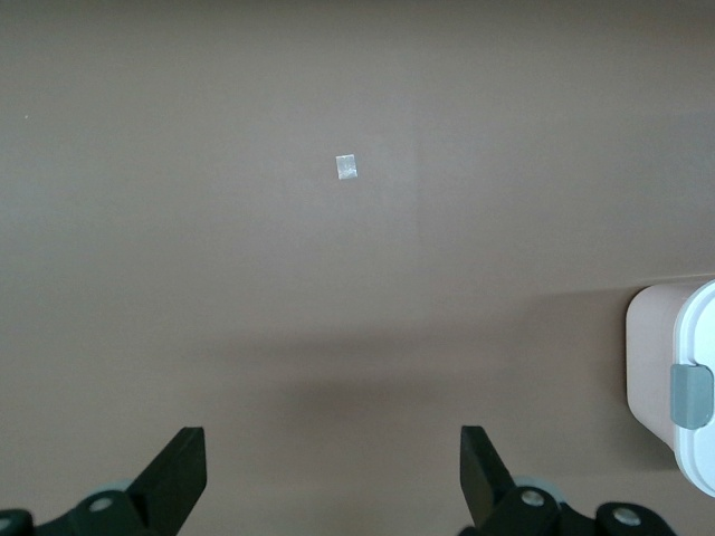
Q: Give the depth of the spot at (334, 113) relative to the camera.
A: 55.5 centimetres
Q: The spot at (568, 499) is how far from the camera?
A: 60.7 centimetres
Q: So is the spot at (574, 161) further from the camera than 30 centimetres, would you say? Return a boolean.
A: true
Q: Distance of the spot at (239, 217) relative to the spot at (568, 499)?
A: 60.2 centimetres
Q: Please tell me the depth of the spot at (611, 79) as seen from the camera.
A: 54.9 centimetres
Q: Please report the distance between the lens and the spot at (213, 355).
A: 59.1 centimetres
Q: From where this photo was taken, how far away is the spot at (239, 217)?
A: 57.0 centimetres
